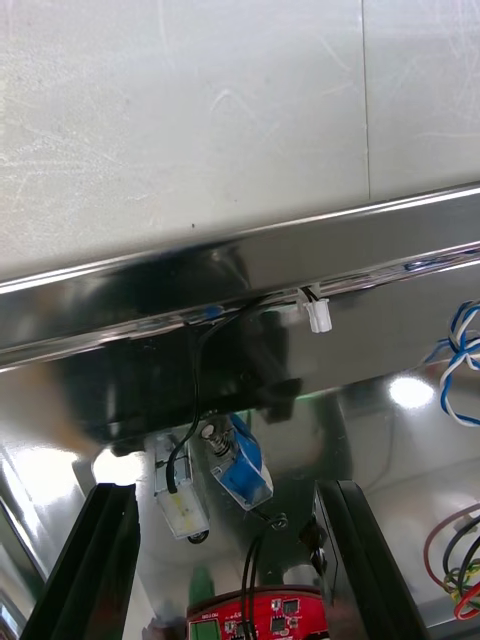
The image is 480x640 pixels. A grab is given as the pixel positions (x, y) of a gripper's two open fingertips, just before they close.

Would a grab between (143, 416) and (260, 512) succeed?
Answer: Yes

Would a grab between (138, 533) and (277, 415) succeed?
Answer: Yes

